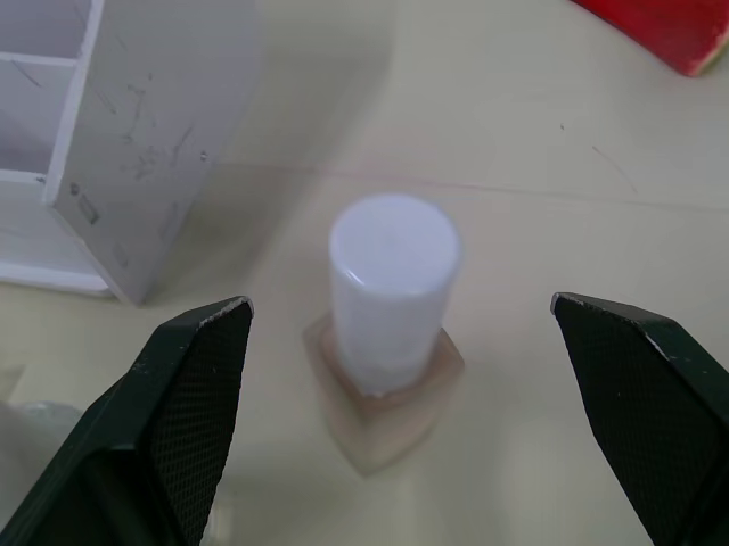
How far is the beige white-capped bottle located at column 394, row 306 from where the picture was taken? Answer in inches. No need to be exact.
4 inches

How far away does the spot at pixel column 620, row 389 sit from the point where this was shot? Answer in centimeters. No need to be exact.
8 centimeters

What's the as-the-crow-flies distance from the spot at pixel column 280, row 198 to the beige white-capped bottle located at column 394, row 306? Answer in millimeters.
169 millimeters

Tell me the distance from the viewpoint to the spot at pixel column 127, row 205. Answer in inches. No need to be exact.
7 inches

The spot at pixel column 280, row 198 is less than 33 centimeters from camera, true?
yep

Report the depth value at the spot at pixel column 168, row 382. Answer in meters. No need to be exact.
0.06 meters

